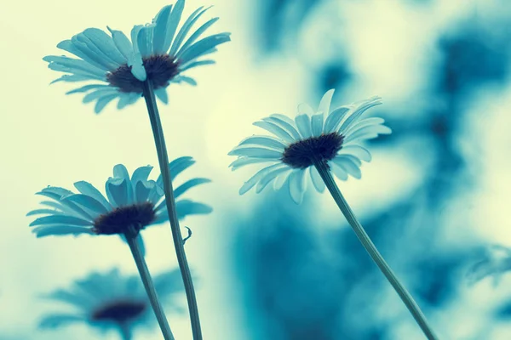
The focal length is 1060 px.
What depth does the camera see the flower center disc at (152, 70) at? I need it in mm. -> The flower center disc at (152, 70) appears at a camera distance of 300 mm.
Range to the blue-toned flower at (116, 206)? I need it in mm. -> The distance between the lens and the blue-toned flower at (116, 206) is 299 mm.
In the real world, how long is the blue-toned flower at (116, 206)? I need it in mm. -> The estimate for the length of the blue-toned flower at (116, 206) is 52 mm.
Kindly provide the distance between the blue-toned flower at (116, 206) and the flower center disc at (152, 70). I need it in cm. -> From the blue-toned flower at (116, 206) to the flower center disc at (152, 70) it is 4 cm.
